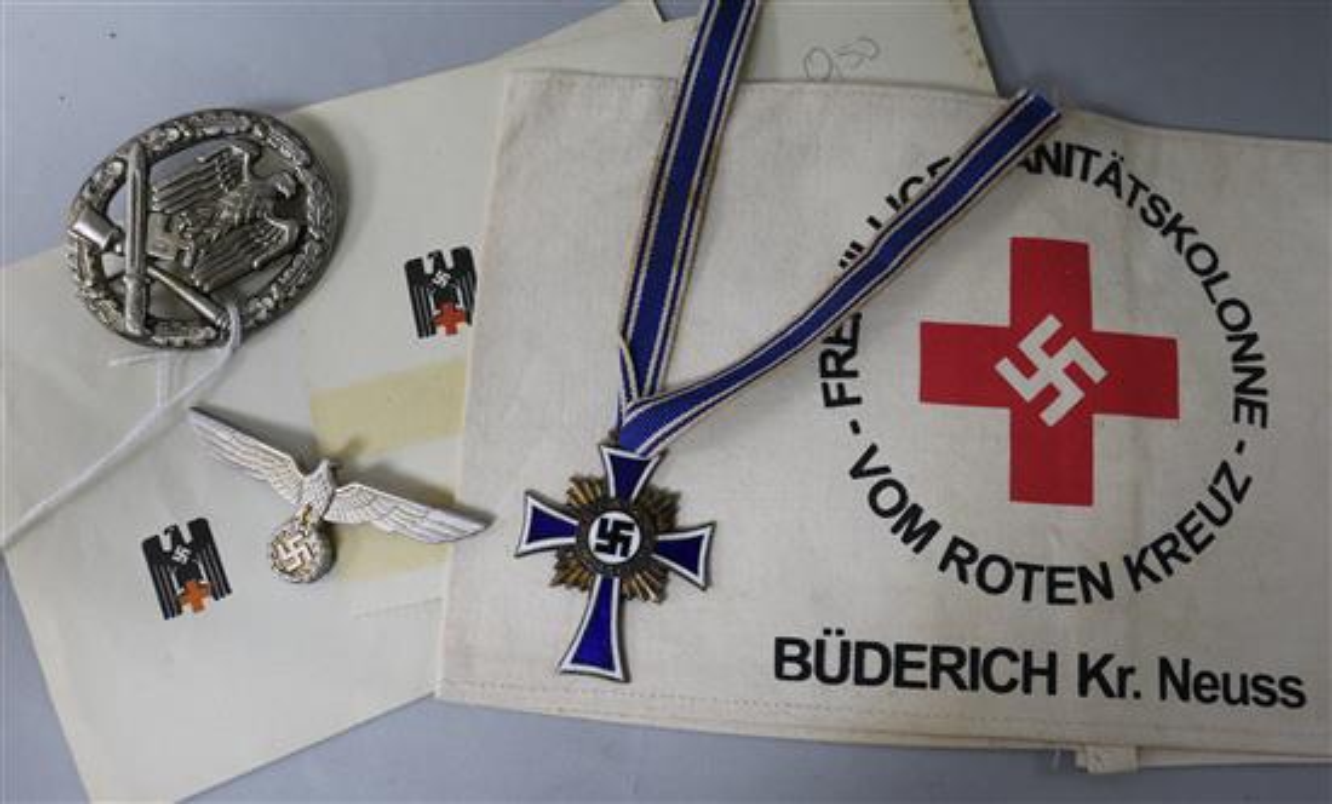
> How far do you reckon the silver military badge at x=202, y=228 is from the spot at pixel x=747, y=369?
A. 0.053 metres B. 0.104 metres
B. 0.104 metres
> What distance is the silver military badge at x=202, y=228 from the camera at?
A. 0.292 metres B. 0.069 metres C. 0.033 metres D. 0.141 metres
A. 0.292 metres
> Camera-to-spot at pixel x=308, y=168 range?
A. 0.296 metres B. 0.164 metres
A. 0.296 metres
